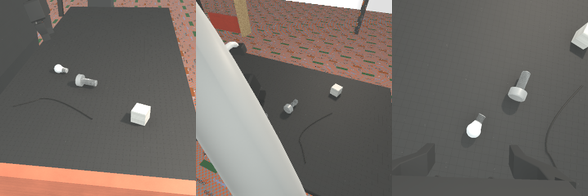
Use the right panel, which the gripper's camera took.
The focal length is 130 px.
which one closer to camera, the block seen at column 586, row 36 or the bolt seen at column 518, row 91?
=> the bolt
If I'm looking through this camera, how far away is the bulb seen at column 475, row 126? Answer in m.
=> 0.248 m
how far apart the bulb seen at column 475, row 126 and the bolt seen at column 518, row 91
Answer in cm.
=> 11.5 cm
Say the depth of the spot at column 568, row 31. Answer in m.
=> 0.374 m
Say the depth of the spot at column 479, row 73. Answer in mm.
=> 298 mm
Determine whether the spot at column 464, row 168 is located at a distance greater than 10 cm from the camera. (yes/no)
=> yes
